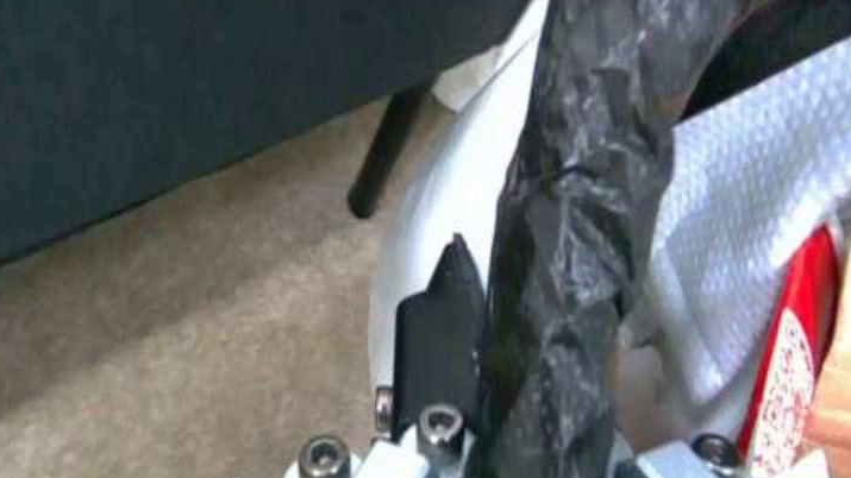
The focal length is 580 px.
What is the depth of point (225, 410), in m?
0.421
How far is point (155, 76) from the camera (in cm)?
19.5
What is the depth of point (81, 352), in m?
0.394
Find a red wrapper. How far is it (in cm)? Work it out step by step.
Location: (800, 334)
Edges: (767, 345), (821, 360)
Apparent span = √((821 − 767)² + (360 − 345)²) = 56 px
True span ≈ 1.4 cm
Distance = focal length × true span ÷ apparent span = 580 × 1.4 ÷ 56 = 14.5 cm
